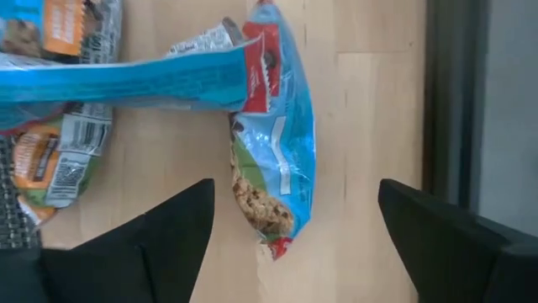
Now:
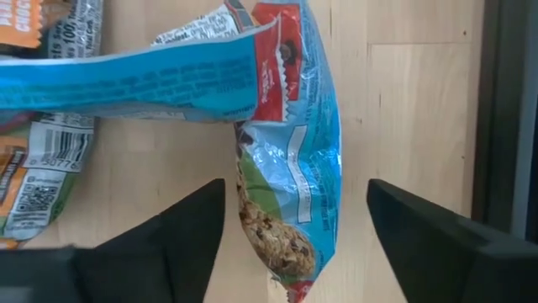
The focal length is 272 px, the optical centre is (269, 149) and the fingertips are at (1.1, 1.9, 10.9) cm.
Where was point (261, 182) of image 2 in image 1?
[250, 161]
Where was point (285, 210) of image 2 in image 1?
[269, 184]
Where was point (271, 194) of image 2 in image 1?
[258, 171]
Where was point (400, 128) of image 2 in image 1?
[363, 120]
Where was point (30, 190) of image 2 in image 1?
[63, 169]
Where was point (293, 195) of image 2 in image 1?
[275, 172]
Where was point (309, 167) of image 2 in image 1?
[289, 151]
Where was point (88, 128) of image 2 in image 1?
[108, 119]
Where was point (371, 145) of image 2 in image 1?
[340, 134]
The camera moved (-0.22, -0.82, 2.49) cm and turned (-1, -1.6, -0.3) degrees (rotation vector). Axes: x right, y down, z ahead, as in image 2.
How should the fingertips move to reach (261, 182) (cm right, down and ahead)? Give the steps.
In image 1: (250, 161)
Lens distortion: small
Without the rotation = (250, 161) rotated by (1, 1.6, 0.3) degrees = (258, 156)
Parallax in y = 156 - 182 = -26 px
Pixels from centre = 156 - 149 = 7 px
Depth = (focal length * move down - pixels from centre * move ahead) / parallax = (272 * (-0.82) - 7 * 2.49) / (-26) = (-223.04 - 17.43) / (-26) = -240.47 / (-26) = 9.2 cm
Right of the camera = (x - centre x) * depth / focal length = (261 - 269) * 9.2 / 272 = -0.3 cm
Down from the camera = (y - centre y) * depth / focal length = (182 - 149) * 9.2 / 272 = 1.1 cm
From the fingertips = (right, down, depth) - fingertips = (-0.3, 1.1, 9.2) - (1.1, 1.9, 10.9) = (-1.4, -0.8, -1.7) cm
Between the fingers? maybe
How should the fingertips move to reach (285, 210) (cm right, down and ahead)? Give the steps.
In image 1: (269, 184)
Lens distortion: small
Without the rotation = (269, 184) rotated by (1, 1.6, 0.3) degrees = (276, 179)
Parallax in y = 179 - 210 = -31 px
Pixels from centre = 179 - 149 = 30 px
Depth = (focal length * move down - pixels from centre * move ahead) / parallax = (272 * (-0.82) - 30 * 2.49) / (-31) = (-223.04 - 74.7) / (-31) = -297.74 / (-31) = 9.6 cm
Right of the camera = (x - centre x) * depth / focal length = (285 - 269) * 9.6 / 272 = 0.6 cm
Down from the camera = (y - centre y) * depth / focal length = (210 - 149) * 9.6 / 272 = 2.2 cm
From the fingertips = (right, down, depth) - fingertips = (0.6, 2.2, 9.6) - (1.1, 1.9, 10.9) = (-0.5, 0.3, -1.3) cm
Between the fingers? yes
